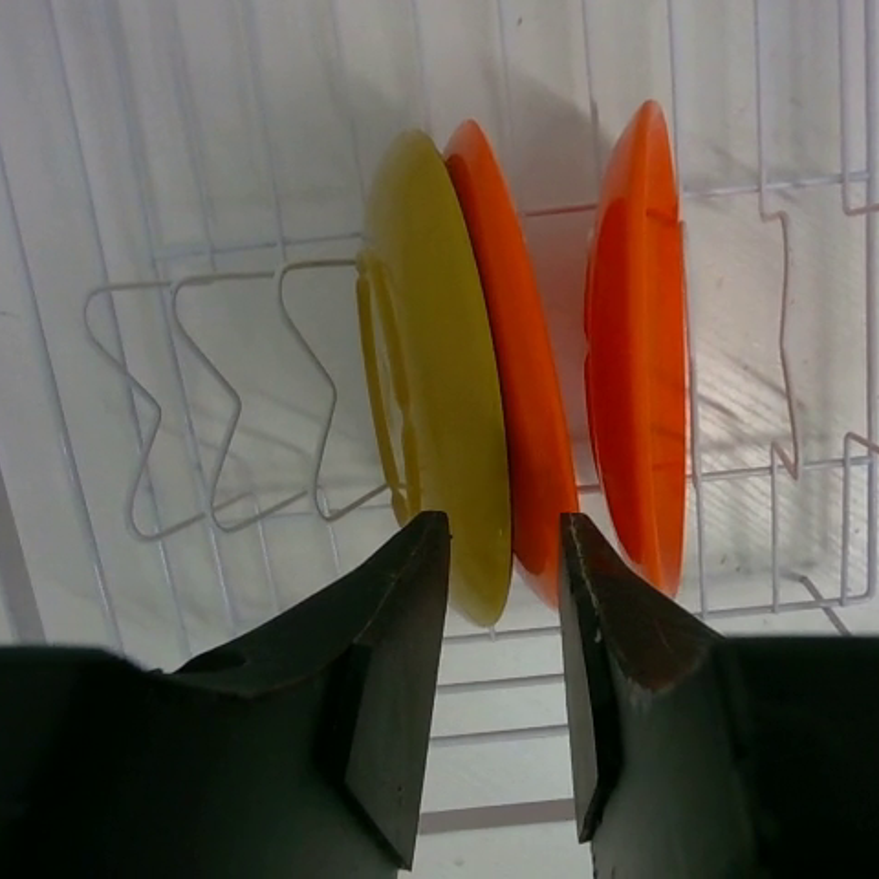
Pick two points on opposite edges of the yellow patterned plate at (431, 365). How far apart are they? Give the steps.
True span ≈ 12.7 cm
Edge pixels: (395, 139), (469, 617)
Span in pixels = √((469 - 395)² + (617 - 139)²) = 484 px
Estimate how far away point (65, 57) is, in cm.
27.2
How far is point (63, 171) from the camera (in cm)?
28.0
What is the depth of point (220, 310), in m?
0.29
